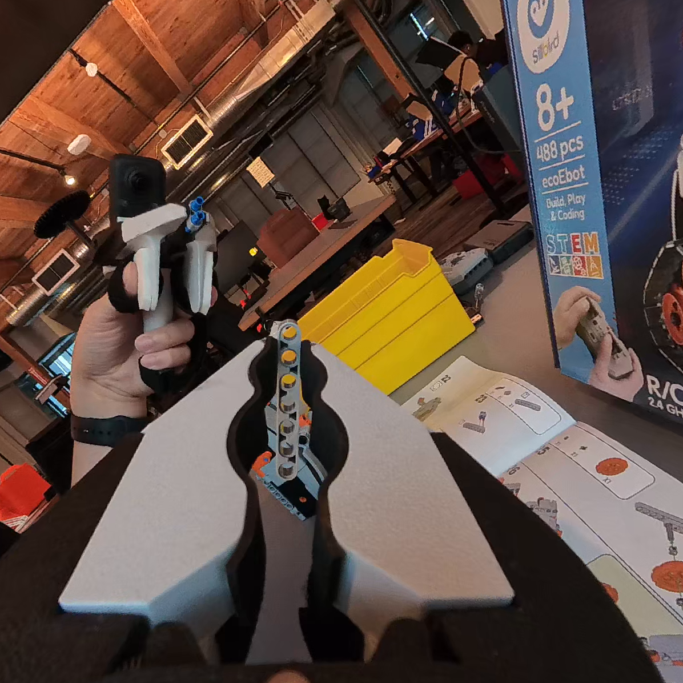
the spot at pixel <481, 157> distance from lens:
4191 mm.
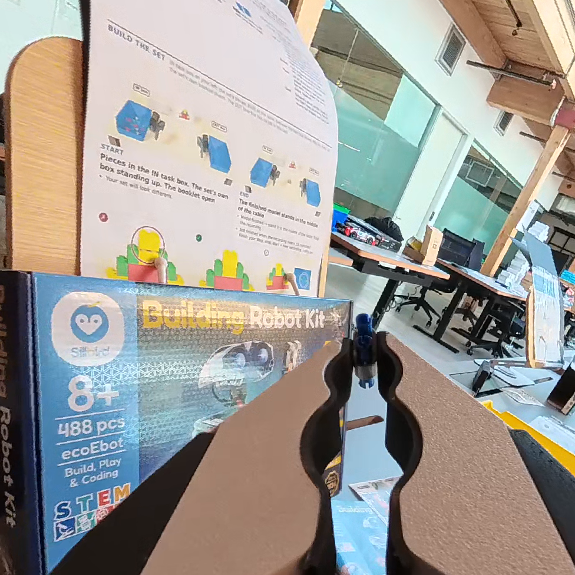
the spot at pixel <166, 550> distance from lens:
70 mm.
